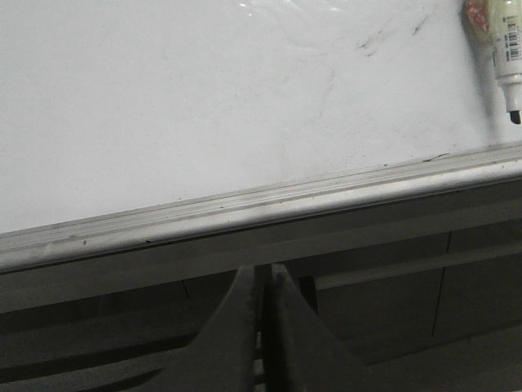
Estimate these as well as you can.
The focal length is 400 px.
how much further does the gripper need to advance to be level with the white marker at pixel column 510, row 67
1: 3 centimeters
2: 12 centimeters
3: 6 centimeters
4: 2 centimeters
2

In the end effector frame, what up/down move lines me up with the white marker at pixel column 510, row 67?
1: up: 5 centimeters
2: down: 5 centimeters
1

State whether the white marker at pixel column 510, row 67 appears left or right of the gripper.
1: left
2: right
2

